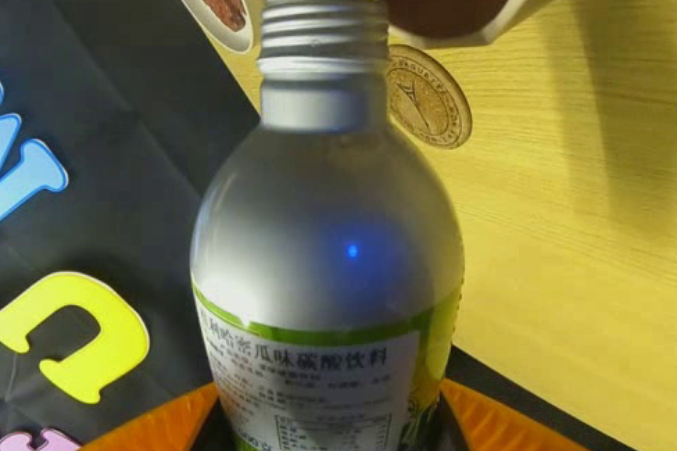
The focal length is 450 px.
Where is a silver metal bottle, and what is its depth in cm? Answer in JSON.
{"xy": [328, 264], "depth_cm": 8.0}
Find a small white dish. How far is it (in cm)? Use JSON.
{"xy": [236, 39], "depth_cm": 48.2}
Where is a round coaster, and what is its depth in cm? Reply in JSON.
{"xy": [426, 101], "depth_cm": 34.7}
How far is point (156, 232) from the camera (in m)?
0.764
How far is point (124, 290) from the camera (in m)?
0.769
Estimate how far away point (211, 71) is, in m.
0.726
